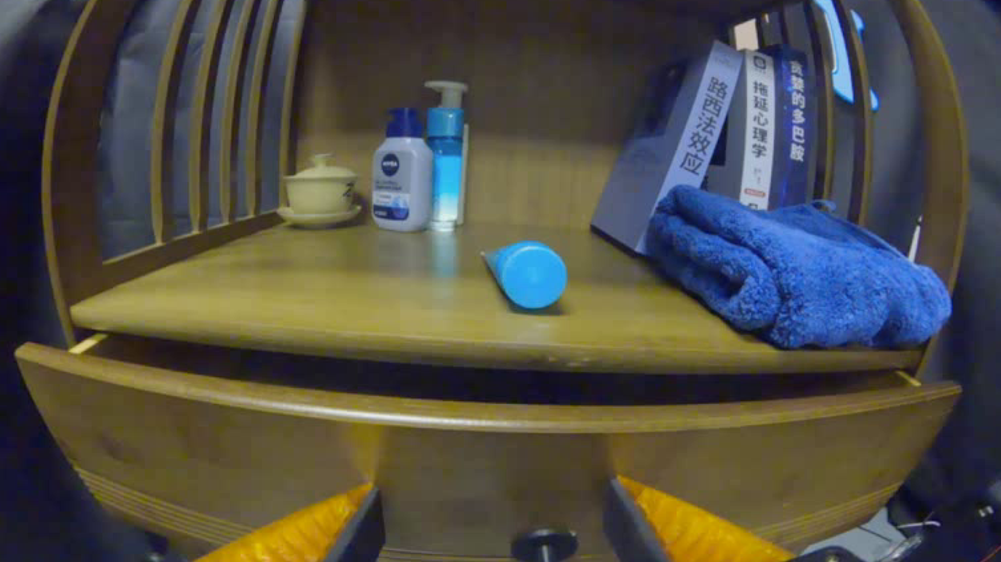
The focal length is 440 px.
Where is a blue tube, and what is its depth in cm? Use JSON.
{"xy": [527, 274], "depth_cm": 20.5}
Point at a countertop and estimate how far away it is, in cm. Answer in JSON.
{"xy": [380, 310], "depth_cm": 20.0}
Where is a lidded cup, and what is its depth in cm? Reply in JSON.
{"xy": [321, 187], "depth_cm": 38.3}
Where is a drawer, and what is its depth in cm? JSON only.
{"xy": [487, 451], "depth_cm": 13.7}
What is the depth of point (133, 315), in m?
0.169
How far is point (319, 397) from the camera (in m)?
0.135
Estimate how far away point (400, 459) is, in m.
0.136
